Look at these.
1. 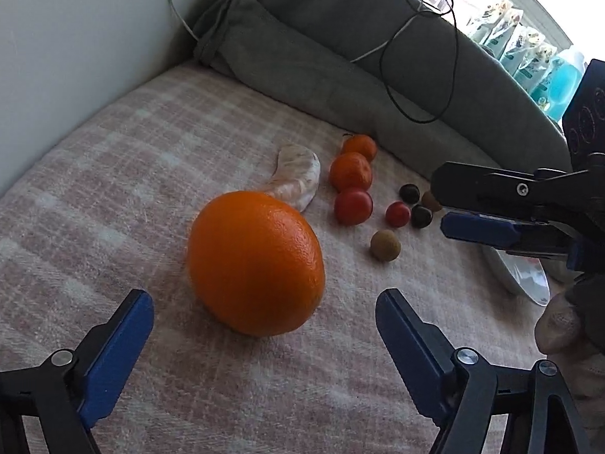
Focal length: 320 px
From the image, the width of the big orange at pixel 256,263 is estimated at 6.3 cm.
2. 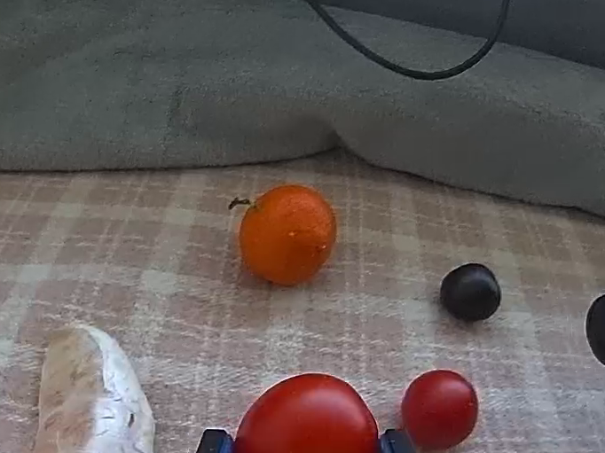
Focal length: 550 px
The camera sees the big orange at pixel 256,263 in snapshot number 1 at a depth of 12.9 cm.
